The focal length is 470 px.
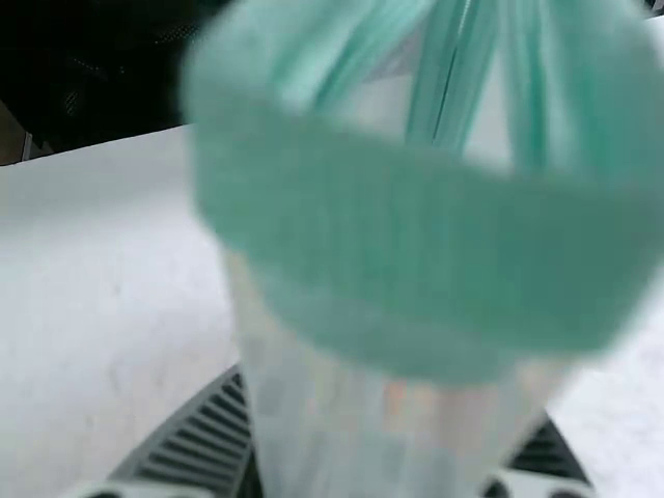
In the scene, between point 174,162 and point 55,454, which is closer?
point 55,454

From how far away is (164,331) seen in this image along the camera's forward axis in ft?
0.91

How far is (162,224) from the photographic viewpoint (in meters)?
0.34

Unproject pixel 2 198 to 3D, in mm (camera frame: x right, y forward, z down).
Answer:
(-263, 374, -44)

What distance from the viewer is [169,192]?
365mm

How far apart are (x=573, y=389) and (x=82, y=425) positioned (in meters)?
0.25

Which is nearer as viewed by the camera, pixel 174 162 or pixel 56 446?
pixel 56 446

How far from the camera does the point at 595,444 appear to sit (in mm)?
219

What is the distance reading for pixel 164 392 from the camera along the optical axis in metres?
0.25

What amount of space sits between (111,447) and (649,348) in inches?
11.13

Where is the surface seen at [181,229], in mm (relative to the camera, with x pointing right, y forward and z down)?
(-108, 336, -17)

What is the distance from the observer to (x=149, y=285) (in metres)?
0.30

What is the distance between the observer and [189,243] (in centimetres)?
32.5

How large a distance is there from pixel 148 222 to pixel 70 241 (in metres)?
0.06

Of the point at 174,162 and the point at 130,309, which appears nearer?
the point at 130,309

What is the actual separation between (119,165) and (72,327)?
6.44 inches

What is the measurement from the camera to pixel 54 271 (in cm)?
31.6

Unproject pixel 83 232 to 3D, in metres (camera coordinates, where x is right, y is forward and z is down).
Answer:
(-0.179, 0.340, -0.015)

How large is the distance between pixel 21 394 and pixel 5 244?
0.443ft

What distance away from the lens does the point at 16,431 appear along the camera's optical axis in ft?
0.79

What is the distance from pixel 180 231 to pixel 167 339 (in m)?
0.09
